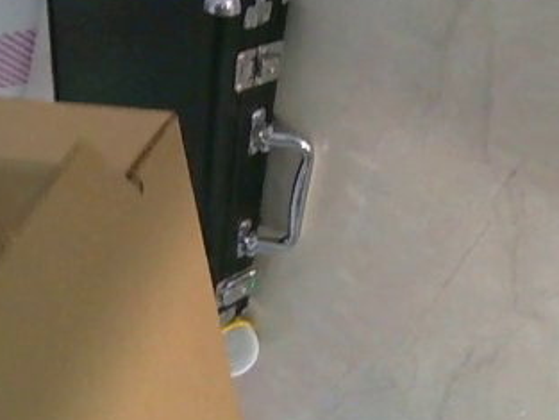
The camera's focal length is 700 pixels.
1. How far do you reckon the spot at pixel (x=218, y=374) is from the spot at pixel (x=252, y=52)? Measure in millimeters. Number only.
204
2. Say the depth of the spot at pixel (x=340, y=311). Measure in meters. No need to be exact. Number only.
0.53
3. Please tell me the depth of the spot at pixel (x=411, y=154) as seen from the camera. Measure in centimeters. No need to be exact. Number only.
43
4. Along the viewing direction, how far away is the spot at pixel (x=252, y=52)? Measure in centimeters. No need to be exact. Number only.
44
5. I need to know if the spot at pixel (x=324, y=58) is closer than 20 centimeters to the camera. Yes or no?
no
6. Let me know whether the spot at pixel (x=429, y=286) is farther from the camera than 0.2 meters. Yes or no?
yes
